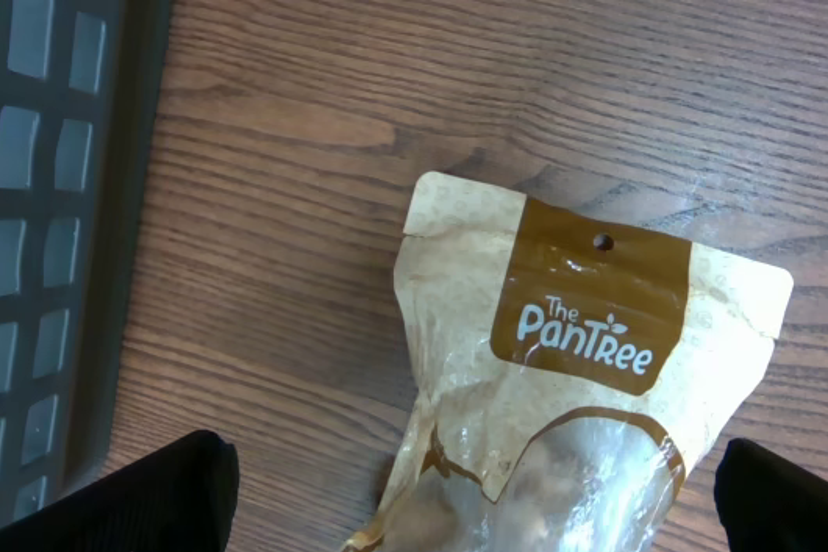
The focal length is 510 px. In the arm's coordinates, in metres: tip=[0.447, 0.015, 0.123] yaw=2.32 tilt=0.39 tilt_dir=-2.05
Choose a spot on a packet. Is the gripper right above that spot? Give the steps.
Packet: at (591, 326)
Going straight down, the gripper lands at: (499, 355)
Offset right in the image ≈ 0.032 m
Offset up in the image ≈ 0.011 m
Image right, in the arm's axes = (cos(yaw), sin(yaw)) = (cos(2.32), sin(2.32)) = (-0.681, 0.732)
Image up, in the arm's axes = (-sin(yaw), cos(yaw)) = (-0.732, -0.681)
Move = offset right × image right + offset up × image up = 0.032 × (-0.681, 0.732) + 0.011 × (-0.732, -0.681) = (-0.030, 0.016) m
Goal = tip + move = (0.447, 0.015) + (-0.030, 0.016) = (0.417, 0.031) m
Length of the move = √((-0.030)² + 0.016²) = 0.034 m
Lined up (within 0.02 m)? 0.034 ≥ 0.02, so no
